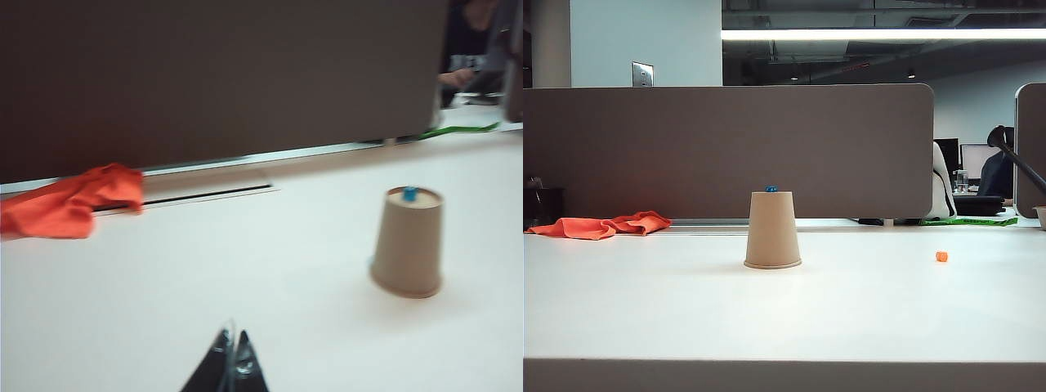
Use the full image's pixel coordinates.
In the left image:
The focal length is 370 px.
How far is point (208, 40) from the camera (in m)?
0.61
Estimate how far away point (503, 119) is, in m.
0.89
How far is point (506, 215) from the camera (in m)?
0.51
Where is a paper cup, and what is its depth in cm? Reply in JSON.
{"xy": [408, 241], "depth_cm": 34.8}
